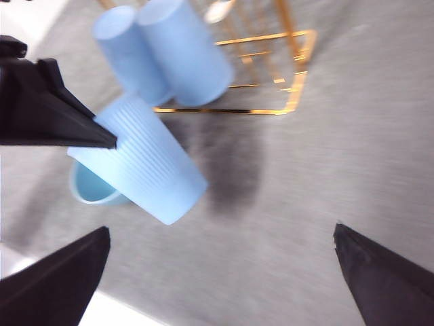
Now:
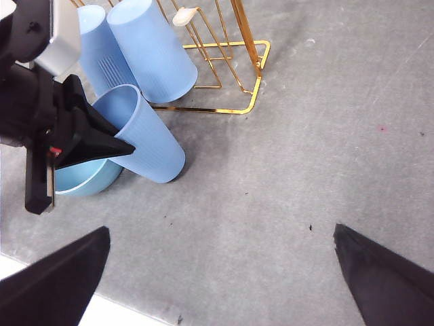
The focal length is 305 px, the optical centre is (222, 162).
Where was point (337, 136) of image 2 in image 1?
[394, 138]
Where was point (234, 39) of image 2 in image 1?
[272, 31]
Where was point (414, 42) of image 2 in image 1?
out of view
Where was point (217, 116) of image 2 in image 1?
[254, 117]
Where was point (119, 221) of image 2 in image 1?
[152, 231]
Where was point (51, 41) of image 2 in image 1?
moved
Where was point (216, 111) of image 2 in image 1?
[253, 111]
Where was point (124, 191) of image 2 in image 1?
hidden
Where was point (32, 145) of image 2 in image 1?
moved
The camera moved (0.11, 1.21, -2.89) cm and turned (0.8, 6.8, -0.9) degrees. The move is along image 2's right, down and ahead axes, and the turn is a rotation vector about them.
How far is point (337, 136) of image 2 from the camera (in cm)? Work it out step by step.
Match in image 1: (394, 138)
Lens distortion: small
Corrected for the turn = (394, 138) rotated by (-0.8, -6.8, 0.9) degrees = (349, 146)
Shift in x = 349 − 337 = 12 px
Pixels from centre = 349 − 222 = 127 px
Depth = (focal length × move right − pixels from centre × move ahead) / shift = (305 × 0.11 − 127 × (-2.89)) / 12 = (33.55 − (-367.03)) / 12 = 400.58 / 12 = 33.4 cm
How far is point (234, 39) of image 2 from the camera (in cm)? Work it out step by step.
Match in image 1: (272, 31)
Lens distortion: small
Corrected for the turn = (272, 31) rotated by (-0.8, -6.8, 0.9) degrees = (237, 38)
Shift in x = 237 − 234 = 3 px, too small to triangulate
Depth by eye ≈ 48.0 cm
